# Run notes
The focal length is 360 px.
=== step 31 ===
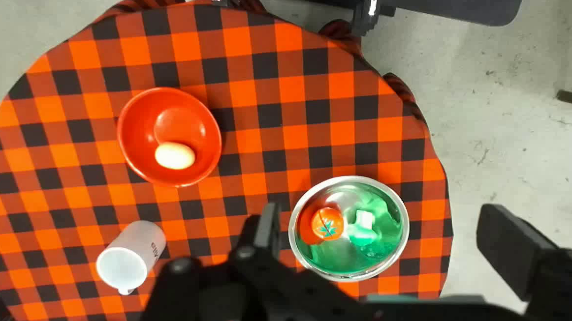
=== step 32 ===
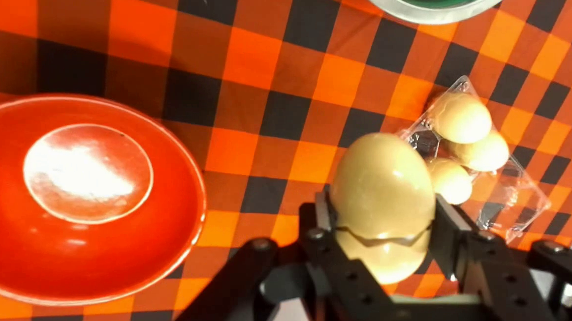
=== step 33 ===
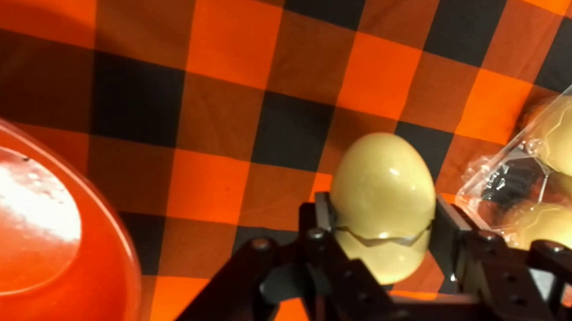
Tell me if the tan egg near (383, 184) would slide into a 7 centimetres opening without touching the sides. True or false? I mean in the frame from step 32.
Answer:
true
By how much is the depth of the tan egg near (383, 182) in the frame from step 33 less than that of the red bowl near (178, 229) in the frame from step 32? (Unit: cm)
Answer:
14.0 centimetres
